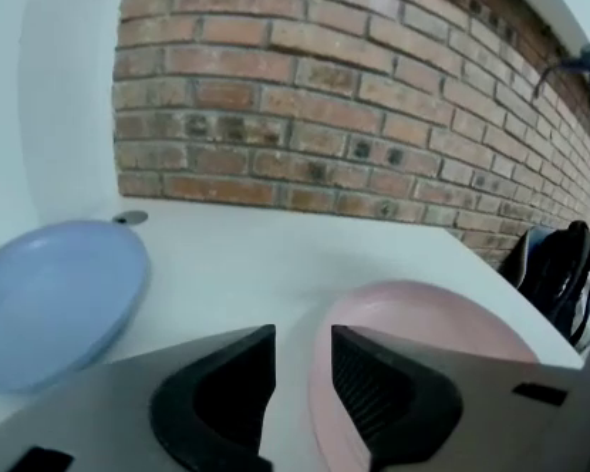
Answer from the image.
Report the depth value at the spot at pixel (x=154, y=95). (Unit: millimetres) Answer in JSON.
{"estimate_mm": 310}

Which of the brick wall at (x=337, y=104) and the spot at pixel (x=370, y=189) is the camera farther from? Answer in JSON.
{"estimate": "spot at pixel (x=370, y=189)"}

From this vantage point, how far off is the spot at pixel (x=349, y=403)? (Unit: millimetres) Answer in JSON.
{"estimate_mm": 83}

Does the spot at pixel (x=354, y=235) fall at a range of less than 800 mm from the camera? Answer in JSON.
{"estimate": true}

